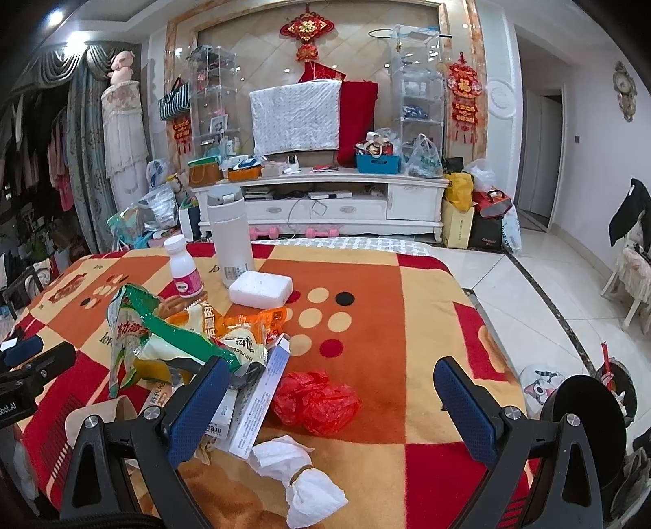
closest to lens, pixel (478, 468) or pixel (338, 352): Pixel (478, 468)
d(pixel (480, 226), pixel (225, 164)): 2022 mm
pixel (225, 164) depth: 1684 mm
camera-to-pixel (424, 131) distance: 1453 mm
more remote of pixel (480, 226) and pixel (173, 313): Pixel (480, 226)
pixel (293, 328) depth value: 331 mm
